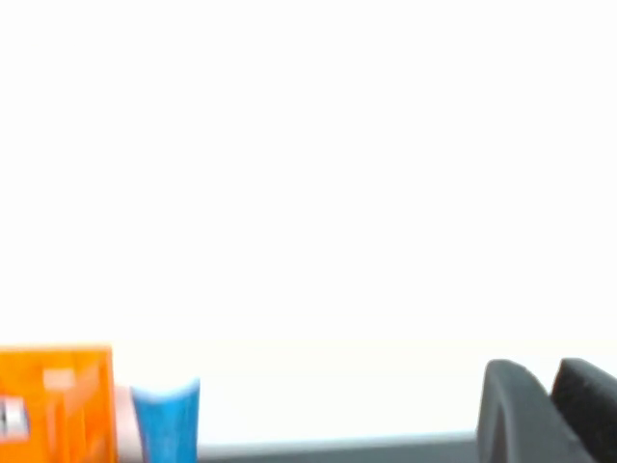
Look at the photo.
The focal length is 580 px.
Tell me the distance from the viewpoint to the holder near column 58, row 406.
Close to 15.8 in.
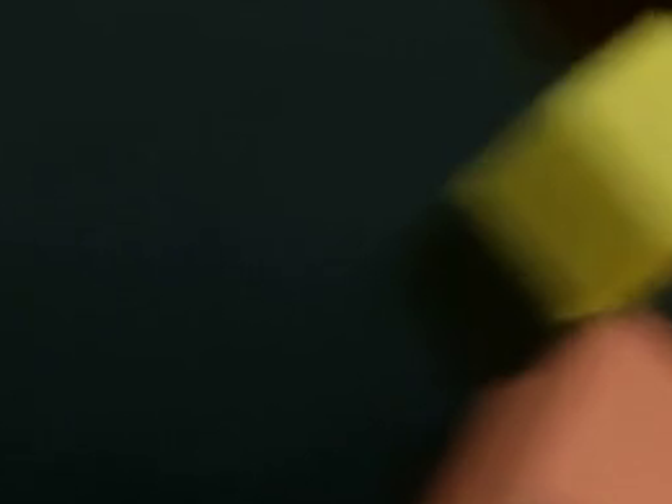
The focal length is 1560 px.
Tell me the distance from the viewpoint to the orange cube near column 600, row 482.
Close to 9.1 in.
